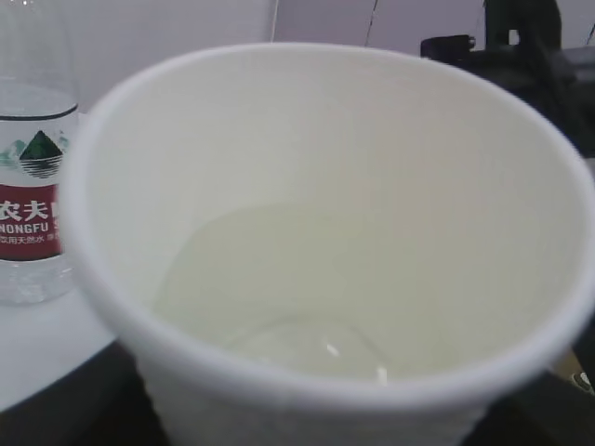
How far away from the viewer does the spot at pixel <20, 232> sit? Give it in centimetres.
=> Somewhere near 26.0 cm.
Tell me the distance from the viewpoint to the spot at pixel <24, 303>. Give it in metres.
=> The depth is 0.282 m.
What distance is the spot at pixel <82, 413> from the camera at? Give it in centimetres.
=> I'd say 6.5 cm.
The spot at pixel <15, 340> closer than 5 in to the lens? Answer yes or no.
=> no
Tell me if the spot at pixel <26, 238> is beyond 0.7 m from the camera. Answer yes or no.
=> no
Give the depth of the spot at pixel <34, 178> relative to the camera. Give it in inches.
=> Estimated at 9.8 in.
